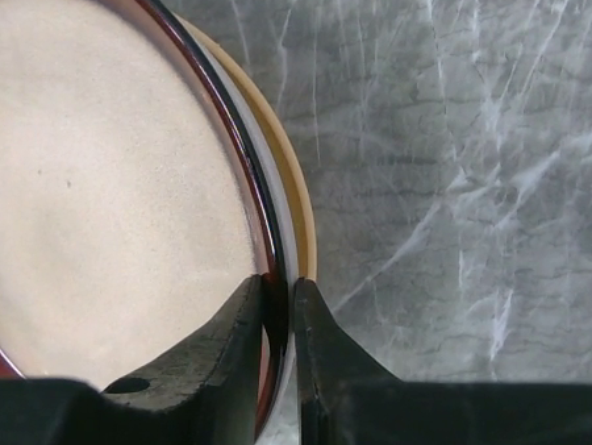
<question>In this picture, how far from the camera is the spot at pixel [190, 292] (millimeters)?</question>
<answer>194</answer>
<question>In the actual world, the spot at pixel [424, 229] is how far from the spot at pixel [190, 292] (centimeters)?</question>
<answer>9.6</answer>
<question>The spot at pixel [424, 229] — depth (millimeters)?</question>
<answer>210</answer>
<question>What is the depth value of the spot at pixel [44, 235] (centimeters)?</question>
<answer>21.5</answer>
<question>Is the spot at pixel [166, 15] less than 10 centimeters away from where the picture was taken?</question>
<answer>No.</answer>
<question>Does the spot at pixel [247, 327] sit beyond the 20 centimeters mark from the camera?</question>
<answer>No.</answer>
